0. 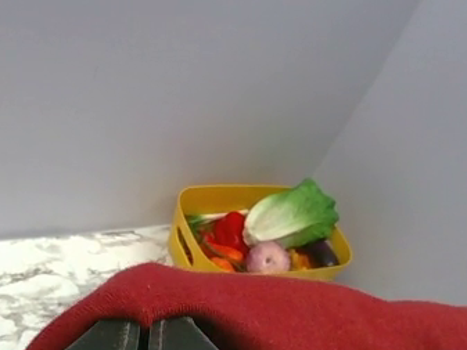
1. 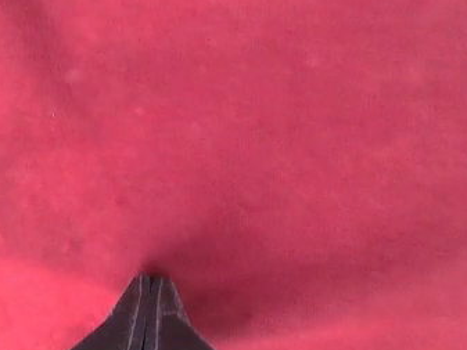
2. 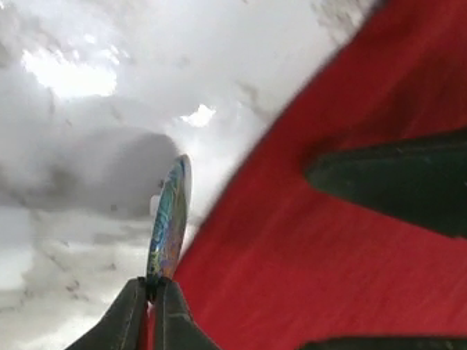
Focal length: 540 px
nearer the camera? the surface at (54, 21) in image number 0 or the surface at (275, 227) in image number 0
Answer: surface at (54, 21) in image number 0
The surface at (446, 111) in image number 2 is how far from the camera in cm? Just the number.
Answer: 22.6
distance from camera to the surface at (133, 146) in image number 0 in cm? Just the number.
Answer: 87.7
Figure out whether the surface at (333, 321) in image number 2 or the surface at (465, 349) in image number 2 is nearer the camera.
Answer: surface at (465, 349) in image number 2
